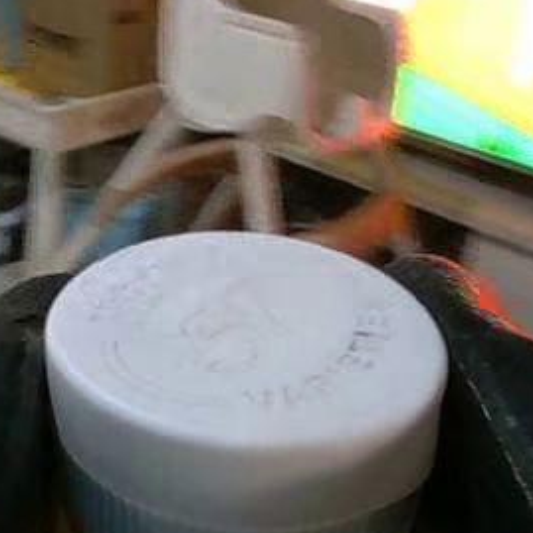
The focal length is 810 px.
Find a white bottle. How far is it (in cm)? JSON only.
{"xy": [248, 381], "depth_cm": 6.6}
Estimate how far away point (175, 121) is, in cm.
116.6
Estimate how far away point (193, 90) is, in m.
1.10
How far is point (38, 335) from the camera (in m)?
0.08
